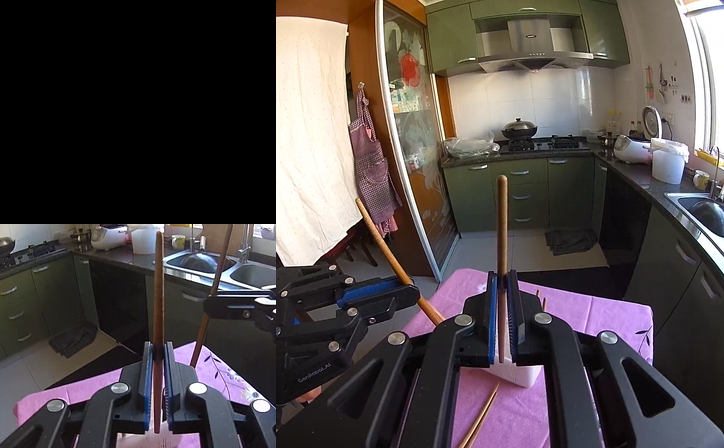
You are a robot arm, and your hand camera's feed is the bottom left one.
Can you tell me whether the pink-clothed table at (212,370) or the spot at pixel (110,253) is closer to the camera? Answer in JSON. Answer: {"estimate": "pink-clothed table at (212,370)"}
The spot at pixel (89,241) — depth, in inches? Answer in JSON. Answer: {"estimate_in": 68.3}
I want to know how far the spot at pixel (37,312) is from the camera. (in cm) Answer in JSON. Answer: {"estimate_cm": 162.0}
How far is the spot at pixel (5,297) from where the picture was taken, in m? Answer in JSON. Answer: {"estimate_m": 1.353}
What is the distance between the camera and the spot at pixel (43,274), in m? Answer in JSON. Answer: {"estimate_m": 1.506}
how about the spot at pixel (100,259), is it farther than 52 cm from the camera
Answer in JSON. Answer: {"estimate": true}
